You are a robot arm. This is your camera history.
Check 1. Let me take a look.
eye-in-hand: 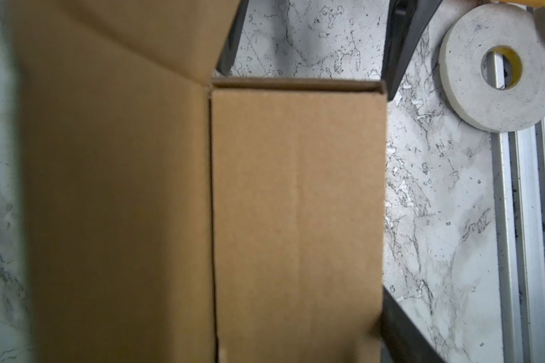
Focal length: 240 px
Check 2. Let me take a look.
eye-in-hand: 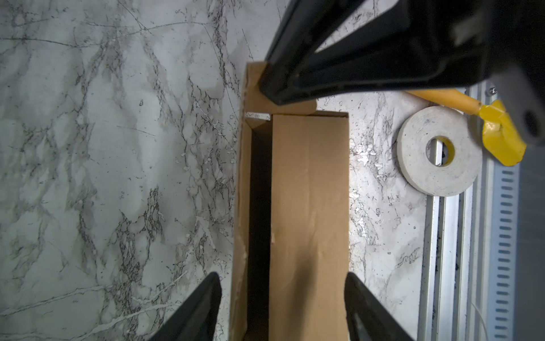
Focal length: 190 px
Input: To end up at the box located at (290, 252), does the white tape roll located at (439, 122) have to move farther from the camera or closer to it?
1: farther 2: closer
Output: 2
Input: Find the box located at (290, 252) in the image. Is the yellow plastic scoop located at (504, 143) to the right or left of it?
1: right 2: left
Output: 1
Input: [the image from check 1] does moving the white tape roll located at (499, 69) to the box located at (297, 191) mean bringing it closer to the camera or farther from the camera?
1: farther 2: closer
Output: 2
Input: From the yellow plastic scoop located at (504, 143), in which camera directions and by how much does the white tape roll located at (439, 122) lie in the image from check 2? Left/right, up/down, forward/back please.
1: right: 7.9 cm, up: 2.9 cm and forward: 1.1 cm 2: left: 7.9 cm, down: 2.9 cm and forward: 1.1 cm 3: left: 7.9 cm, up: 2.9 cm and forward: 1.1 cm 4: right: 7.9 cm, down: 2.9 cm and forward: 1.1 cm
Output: 3
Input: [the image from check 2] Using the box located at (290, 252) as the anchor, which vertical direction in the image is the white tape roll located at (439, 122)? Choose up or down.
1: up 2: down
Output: 1
